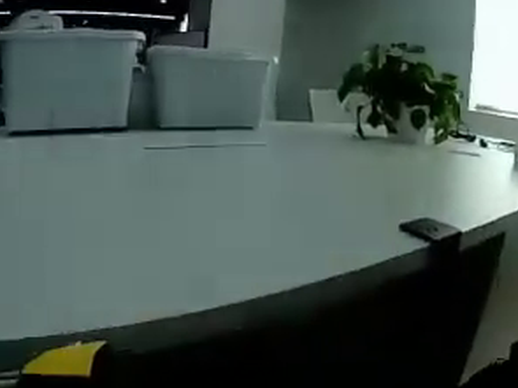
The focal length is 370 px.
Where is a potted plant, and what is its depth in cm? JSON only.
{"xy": [411, 100], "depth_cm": 112.1}
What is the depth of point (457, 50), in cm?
263.5
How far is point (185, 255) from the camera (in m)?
0.28
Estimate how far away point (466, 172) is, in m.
0.73
